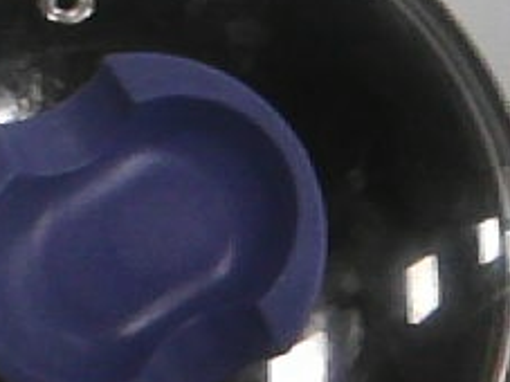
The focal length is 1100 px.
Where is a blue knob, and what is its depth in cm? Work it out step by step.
Location: (135, 246)
Edge pixels: (48, 111), (226, 376)
Span in the image = √((226 − 48)² + (376 − 111)²) = 319 px
Physical span ≈ 5.3 cm
Distance = focal length × physical span ÷ span in the image = 1100 × 5.3 ÷ 319 = 18.3 cm
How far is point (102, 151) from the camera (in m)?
0.184
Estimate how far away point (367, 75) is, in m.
0.235
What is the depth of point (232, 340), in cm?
18.1
